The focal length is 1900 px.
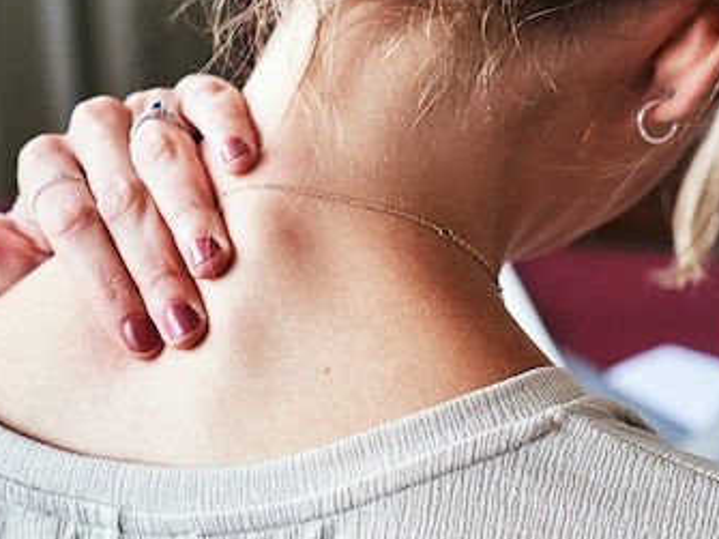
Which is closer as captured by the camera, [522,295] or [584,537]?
[584,537]

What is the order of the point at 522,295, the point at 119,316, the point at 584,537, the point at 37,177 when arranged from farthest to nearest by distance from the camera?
the point at 522,295 > the point at 37,177 > the point at 119,316 > the point at 584,537

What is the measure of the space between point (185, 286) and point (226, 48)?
0.16 metres

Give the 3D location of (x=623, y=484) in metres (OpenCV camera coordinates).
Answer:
(0.08, 0.06, 0.56)

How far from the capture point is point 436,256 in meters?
0.64

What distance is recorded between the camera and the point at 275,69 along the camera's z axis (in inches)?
26.7

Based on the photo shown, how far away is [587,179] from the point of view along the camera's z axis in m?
0.72

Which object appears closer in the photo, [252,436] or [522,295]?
[252,436]

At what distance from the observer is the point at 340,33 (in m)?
0.65

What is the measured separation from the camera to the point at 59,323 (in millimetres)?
679

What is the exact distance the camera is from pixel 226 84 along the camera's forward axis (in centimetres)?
72

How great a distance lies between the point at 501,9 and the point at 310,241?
10 cm

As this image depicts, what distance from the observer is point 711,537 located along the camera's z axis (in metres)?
0.55

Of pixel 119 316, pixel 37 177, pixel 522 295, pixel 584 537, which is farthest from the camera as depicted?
pixel 522 295

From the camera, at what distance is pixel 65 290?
27.3 inches

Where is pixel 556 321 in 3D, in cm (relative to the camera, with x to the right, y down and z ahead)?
(16, 4, 152)

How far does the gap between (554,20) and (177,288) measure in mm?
155

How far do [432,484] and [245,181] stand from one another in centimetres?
15

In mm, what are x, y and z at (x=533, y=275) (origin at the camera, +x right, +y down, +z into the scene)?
(147, 5, 1601)

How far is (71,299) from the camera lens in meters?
0.69

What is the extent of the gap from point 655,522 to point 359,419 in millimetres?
100

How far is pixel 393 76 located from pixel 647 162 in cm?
13
